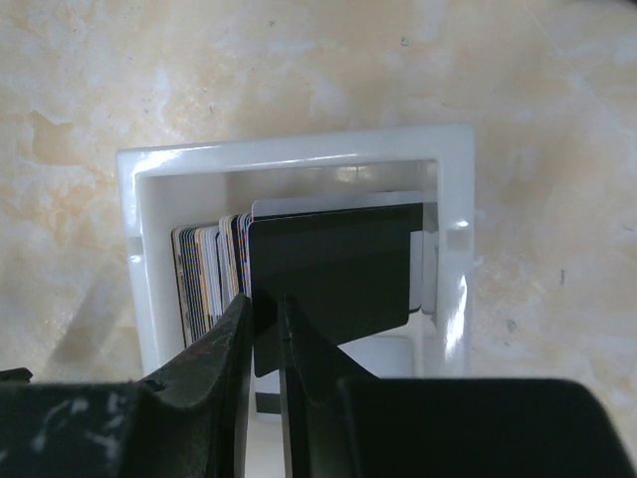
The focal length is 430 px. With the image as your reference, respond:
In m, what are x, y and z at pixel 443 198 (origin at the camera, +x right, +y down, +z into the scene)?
(0.037, -0.012, 0.134)

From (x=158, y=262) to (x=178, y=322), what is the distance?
26 mm

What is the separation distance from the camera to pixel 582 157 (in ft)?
0.64

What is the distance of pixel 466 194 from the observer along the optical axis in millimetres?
133

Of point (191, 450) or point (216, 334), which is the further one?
point (216, 334)

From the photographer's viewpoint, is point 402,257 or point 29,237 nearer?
point 402,257

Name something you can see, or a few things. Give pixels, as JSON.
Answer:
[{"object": "clear-white open-top box", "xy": [296, 154]}]

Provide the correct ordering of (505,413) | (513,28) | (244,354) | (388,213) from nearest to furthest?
(505,413) → (244,354) → (388,213) → (513,28)

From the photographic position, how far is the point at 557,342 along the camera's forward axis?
212 millimetres

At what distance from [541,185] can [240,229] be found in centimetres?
13.6

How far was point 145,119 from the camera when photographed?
225 mm

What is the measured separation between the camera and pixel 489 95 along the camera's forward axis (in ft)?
0.65

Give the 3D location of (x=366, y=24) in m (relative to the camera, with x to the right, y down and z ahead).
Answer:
(0.022, -0.098, 0.199)

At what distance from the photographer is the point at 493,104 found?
197 mm

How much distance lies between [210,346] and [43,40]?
229 mm

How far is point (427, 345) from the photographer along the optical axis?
0.21 m

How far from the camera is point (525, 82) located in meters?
0.19

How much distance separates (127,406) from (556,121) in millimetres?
210
